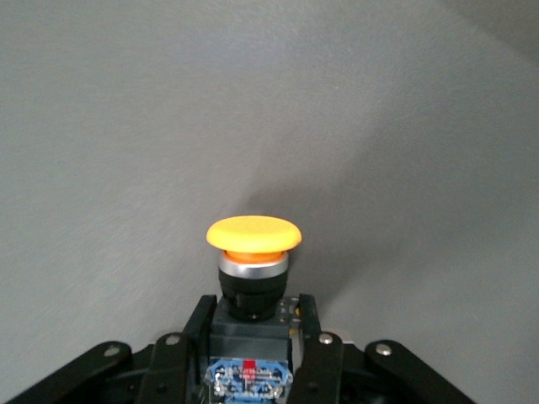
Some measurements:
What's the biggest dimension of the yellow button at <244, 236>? 3.8 centimeters
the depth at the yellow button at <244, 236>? 12.4 centimeters
